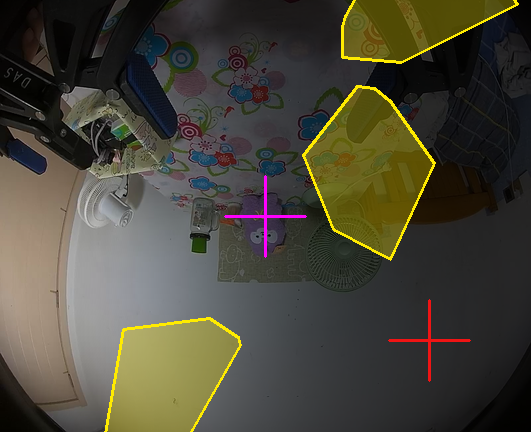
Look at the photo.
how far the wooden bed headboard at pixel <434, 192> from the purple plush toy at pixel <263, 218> 77.3cm
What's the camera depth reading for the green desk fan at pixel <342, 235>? 50.3cm
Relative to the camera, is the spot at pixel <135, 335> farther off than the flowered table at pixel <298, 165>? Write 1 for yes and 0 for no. 1
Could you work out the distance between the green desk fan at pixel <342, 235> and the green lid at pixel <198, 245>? 44.8cm
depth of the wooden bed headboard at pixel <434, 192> 67.8cm
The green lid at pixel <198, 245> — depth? 64.3cm
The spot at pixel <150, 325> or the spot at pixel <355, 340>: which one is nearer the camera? The spot at pixel <355, 340>
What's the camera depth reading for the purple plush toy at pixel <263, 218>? 65.5cm
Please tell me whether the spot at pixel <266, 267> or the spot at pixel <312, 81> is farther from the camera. The spot at pixel <266, 267>
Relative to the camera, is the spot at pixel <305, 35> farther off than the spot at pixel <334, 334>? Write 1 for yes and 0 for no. 0
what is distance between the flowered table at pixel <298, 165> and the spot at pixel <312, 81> 25.8cm
